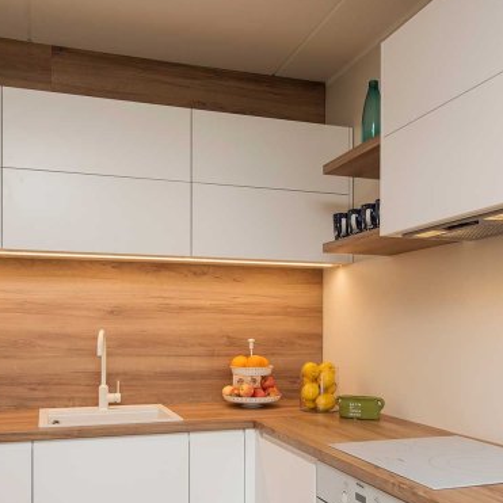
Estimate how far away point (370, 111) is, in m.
2.232
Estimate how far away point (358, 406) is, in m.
2.445
